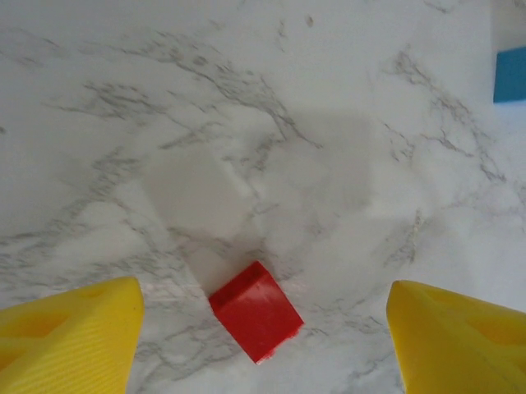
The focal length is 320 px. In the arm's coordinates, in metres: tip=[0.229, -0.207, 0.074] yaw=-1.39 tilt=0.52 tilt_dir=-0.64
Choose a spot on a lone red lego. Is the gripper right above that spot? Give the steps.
Lone red lego: pixel (256, 311)
Going straight down, the gripper lands at: (213, 236)
Gap right in the picture ≈ 0.016 m
Gap up in the picture ≈ -0.033 m
Picture right, in the arm's axes = (cos(yaw), sin(yaw)) = (cos(-1.39), sin(-1.39)) = (0.180, -0.984)
Picture up, in the arm's axes = (-sin(yaw), cos(yaw)) = (0.984, 0.180)
Move = gap right × picture right + gap up × picture up = 0.016 × (0.180, -0.984) + (-0.033) × (0.984, 0.180) = (-0.030, -0.022) m
Goal = tip + move = (0.229, -0.207) + (-0.030, -0.022) = (0.199, -0.229) m
Distance to move = √((-0.030)² + (-0.022)²) = 0.037 m
Lined up (within 0.02 m)? 0.037 ≥ 0.02, so no
